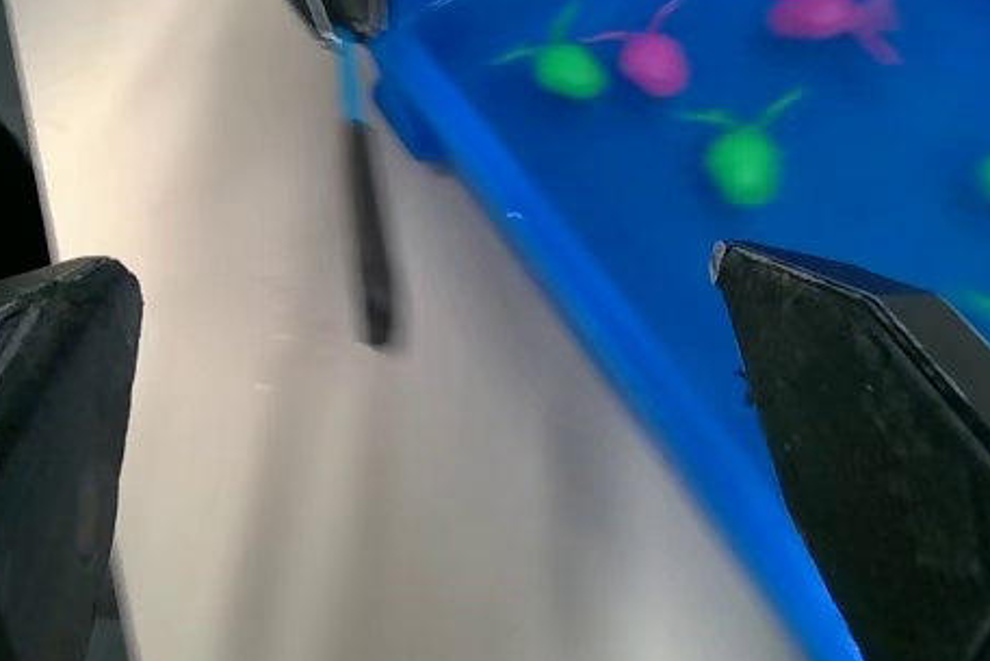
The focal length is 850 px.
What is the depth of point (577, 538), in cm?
22.2
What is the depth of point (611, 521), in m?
0.22
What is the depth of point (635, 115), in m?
0.26
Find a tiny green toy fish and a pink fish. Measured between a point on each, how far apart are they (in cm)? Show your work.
Tiny green toy fish: pixel (739, 161), depth ~ 23.6 cm
Pink fish: pixel (826, 11), depth ~ 25.2 cm
Offset across the image ~ 5.7 cm
Depth offset = 25.2 - 23.6 = 1.6 cm
Distance = sqrt(offset across the image**2 + depth offset**2) = sqrt(5.7**2 + 1.6**2) = 5.9 cm
